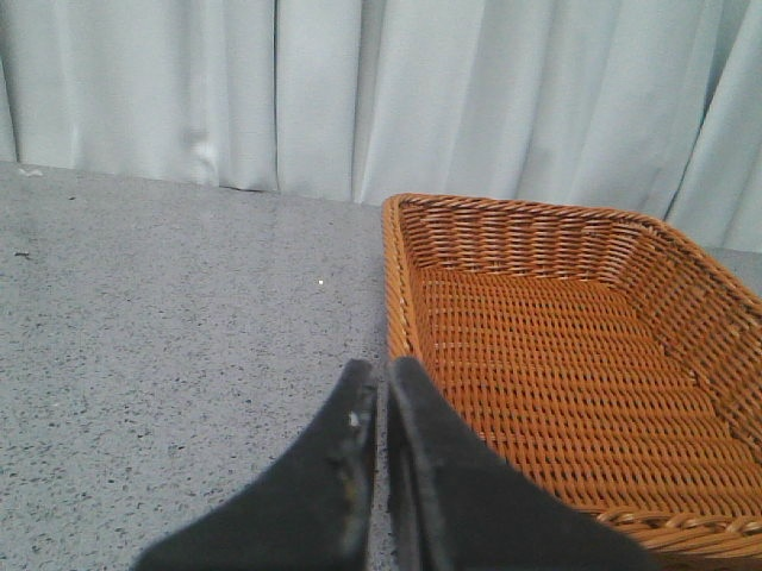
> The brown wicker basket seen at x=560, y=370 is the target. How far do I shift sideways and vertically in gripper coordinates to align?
It's 11.9 cm to the right and 12.8 cm down.
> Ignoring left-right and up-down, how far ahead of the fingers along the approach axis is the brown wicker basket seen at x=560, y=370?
Around 23.3 cm forward.
